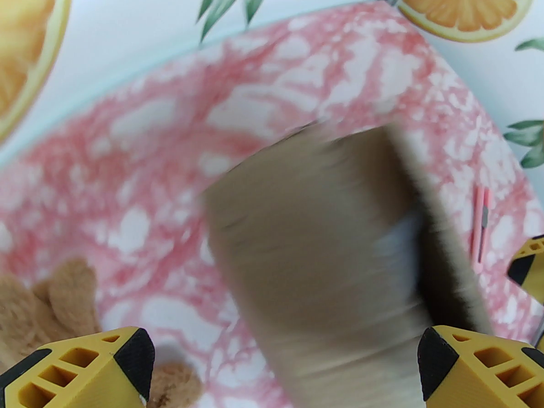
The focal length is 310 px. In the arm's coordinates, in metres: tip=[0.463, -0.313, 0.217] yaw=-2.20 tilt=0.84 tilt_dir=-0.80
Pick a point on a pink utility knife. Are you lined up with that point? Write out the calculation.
Pink utility knife: pixel (484, 201)
Going straight down, the gripper lands at: (230, 316)
Error right in the picture ≈ 0.374 m
Error up in the picture ≈ 0.140 m
Picture right, in the arm's axes = (cos(yaw), sin(yaw)) = (cos(-2.20), sin(-2.20)) = (-0.589, -0.808)
Picture up, in the arm's axes = (-sin(yaw), cos(yaw)) = (0.808, -0.589)
Move = error right · picture right + error up · picture up = 0.374 · (-0.589, -0.808) + 0.140 · (0.808, -0.589) = (-0.107, -0.385) m
Goal = tip + move = (0.463, -0.313) + (-0.107, -0.385) = (0.356, -0.698) m
Distance to move = √((-0.107)² + (-0.385)²) = 0.400 m
Lined up (within 0.02 m)? 0.400 ≥ 0.02, so no
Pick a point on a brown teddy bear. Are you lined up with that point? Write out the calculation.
Brown teddy bear: pixel (57, 310)
Going straight down, the gripper lands at: (230, 316)
Error right in the picture ≈ -0.150 m
Error up in the picture ≈ -0.009 m
Picture right, in the arm's axes = (cos(yaw), sin(yaw)) = (cos(-2.20), sin(-2.20)) = (-0.589, -0.808)
Picture up, in the arm's axes = (-sin(yaw), cos(yaw)) = (0.808, -0.589)
Move = error right · picture right + error up · picture up = -0.150 · (-0.589, -0.808) + (-0.009) · (0.808, -0.589) = (0.081, 0.127) m
Goal = tip + move = (0.463, -0.313) + (0.081, 0.127) = (0.544, -0.186) m
Distance to move = √(0.081² + 0.127²) = 0.151 m
Lined up (within 0.02 m)? 0.151 ≥ 0.02, so no
